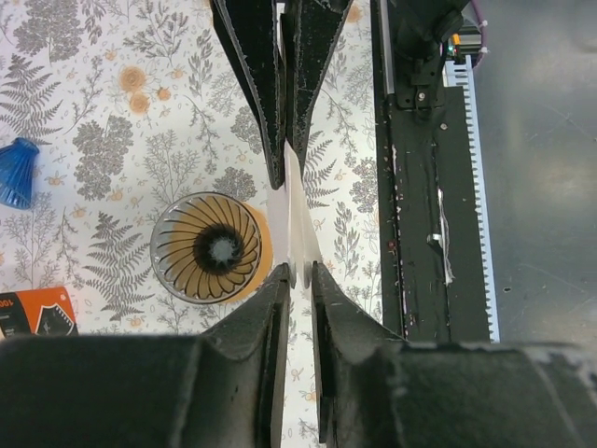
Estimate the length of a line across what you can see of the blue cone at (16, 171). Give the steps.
Physical size ≈ 9.8 cm
Opposite edges: (11, 206), (21, 138)
Size in pixels = √((21 − 11)² + (206 − 138)²) = 69 px
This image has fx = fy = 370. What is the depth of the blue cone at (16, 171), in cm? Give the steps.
Distance = focal length × physical size / size in pixels = 370 × 9.8 / 69 = 52.6 cm
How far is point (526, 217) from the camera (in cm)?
51.4
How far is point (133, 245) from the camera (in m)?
0.519
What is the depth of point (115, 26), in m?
0.558
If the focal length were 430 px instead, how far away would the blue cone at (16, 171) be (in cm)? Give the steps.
Distance = focal length × physical size / size in pixels = 430 × 9.8 / 69 = 61.1 cm
